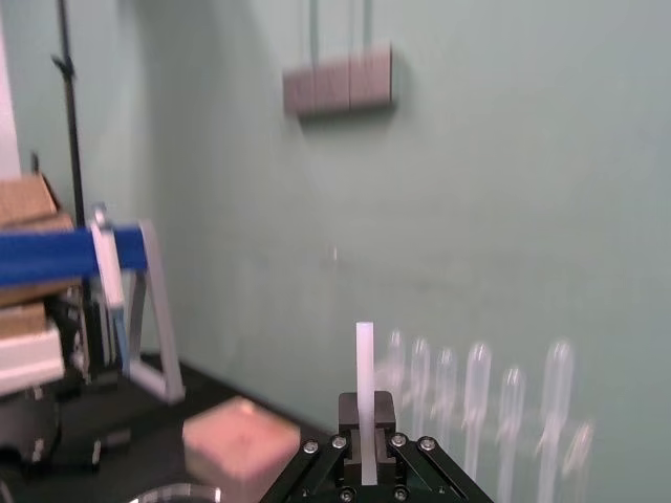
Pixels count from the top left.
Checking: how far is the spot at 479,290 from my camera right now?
about 684 mm

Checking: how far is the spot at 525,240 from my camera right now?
about 628 mm

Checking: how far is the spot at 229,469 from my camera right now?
about 425 mm

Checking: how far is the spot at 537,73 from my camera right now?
about 587 mm

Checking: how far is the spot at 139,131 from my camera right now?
about 1278 mm

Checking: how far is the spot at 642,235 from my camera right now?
about 534 mm

